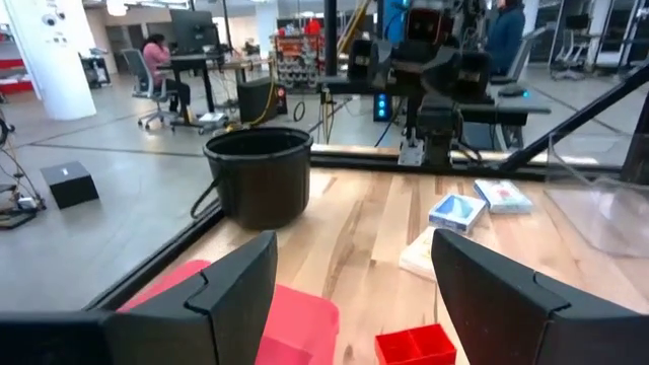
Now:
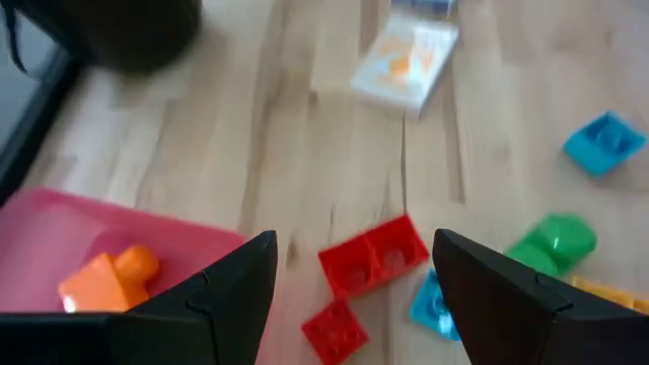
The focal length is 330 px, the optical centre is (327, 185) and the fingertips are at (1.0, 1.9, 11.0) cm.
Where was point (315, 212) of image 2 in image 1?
[369, 329]
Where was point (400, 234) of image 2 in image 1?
[434, 339]
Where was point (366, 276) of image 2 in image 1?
[409, 356]
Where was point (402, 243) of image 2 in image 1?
[435, 342]
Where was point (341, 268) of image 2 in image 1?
[391, 349]
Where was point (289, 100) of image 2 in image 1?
[356, 261]
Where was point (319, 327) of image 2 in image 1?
out of view
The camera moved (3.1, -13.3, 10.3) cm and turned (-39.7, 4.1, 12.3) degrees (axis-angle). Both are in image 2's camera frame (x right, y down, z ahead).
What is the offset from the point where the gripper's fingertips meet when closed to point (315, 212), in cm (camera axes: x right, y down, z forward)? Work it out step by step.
In image 1: (369, 329)
Lens distortion: small
Without the rotation = (369, 329) rotated by (39.7, -4.1, -12.3) degrees = (347, 82)
Parallax in y = 82 - 212 = -130 px
Pixels from centre = 82 - 185 = -103 px
Depth = (focal length * move down - pixels from centre * move ahead) / parallax = (330 * (-13.3) - (-103) * 10.3) / (-130) = (-4389 - (-1060.9)) / (-130) = -3328.1 / (-130) = 25.6 cm
Right of the camera = (x - centre x) * depth / focal length = (315 - 327) * 25.6 / 330 = -0.9 cm
Down from the camera = (y - centre y) * depth / focal length = (212 - 185) * 25.6 / 330 = 2.1 cm
From the fingertips = (right, down, depth) - fingertips = (-0.9, 2.1, 25.6) - (1.0, 1.9, 11.0) = (-1.9, 0.2, 14.6) cm
Would closing now pinch that exact spot? no
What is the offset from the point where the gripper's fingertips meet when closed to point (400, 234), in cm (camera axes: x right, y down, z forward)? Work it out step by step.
In image 1: (434, 339)
Lens distortion: small
Without the rotation = (434, 339) rotated by (39.7, -4.1, -12.3) degrees = (408, 77)
Parallax in y = 77 - 234 = -157 px
Pixels from centre = 77 - 185 = -108 px
Depth = (focal length * move down - pixels from centre * move ahead) / parallax = (330 * (-13.3) - (-108) * 10.3) / (-157) = (-4389 - (-1112.4)) / (-157) = -3276.6 / (-157) = 20.9 cm
Right of the camera = (x - centre x) * depth / focal length = (400 - 327) * 20.9 / 330 = 4.6 cm
Down from the camera = (y - centre y) * depth / focal length = (234 - 185) * 20.9 / 330 = 3.1 cm
From the fingertips = (right, down, depth) - fingertips = (4.6, 3.1, 20.9) - (1.0, 1.9, 11.0) = (3.6, 1.2, 9.9) cm
Would closing now pinch that exact spot? no
